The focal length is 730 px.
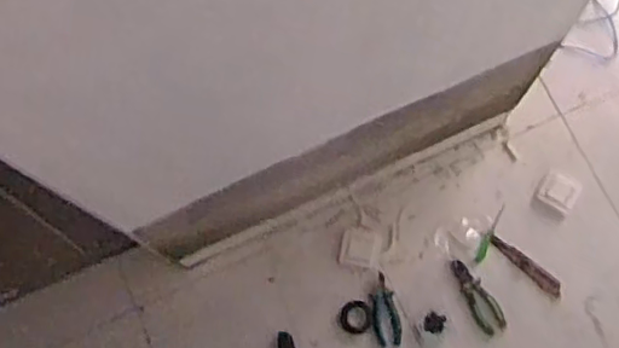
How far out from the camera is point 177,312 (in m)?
1.654

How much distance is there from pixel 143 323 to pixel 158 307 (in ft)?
0.157

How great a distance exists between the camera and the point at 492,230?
1.770m

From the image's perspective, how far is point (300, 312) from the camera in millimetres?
1662

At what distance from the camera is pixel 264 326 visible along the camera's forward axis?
1.661 meters

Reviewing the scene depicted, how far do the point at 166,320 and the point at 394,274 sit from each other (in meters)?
0.528

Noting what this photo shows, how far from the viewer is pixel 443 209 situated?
182.4cm

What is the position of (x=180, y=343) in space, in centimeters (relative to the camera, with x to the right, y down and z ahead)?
(-28.9, 38.2, 164.3)

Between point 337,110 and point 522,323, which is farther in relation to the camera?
point 522,323

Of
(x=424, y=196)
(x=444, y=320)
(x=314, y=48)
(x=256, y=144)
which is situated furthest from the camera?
(x=424, y=196)

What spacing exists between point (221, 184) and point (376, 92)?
295mm

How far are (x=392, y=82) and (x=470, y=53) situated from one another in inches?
5.39

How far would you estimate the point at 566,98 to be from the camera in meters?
1.906

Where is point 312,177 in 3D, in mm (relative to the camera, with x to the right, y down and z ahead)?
(7, 7, 1716)

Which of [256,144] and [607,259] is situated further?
[607,259]

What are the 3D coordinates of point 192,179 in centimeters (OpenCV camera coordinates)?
(-18.3, 0.9, 114.5)

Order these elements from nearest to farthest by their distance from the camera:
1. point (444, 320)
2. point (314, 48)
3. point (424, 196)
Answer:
point (314, 48)
point (444, 320)
point (424, 196)

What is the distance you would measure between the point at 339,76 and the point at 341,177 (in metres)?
0.605

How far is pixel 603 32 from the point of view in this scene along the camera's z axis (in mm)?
2072

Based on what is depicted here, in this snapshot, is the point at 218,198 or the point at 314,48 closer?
the point at 314,48

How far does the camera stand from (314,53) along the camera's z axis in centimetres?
108.2

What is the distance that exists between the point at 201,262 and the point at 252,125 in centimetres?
61.5

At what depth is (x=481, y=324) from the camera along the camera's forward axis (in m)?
1.645
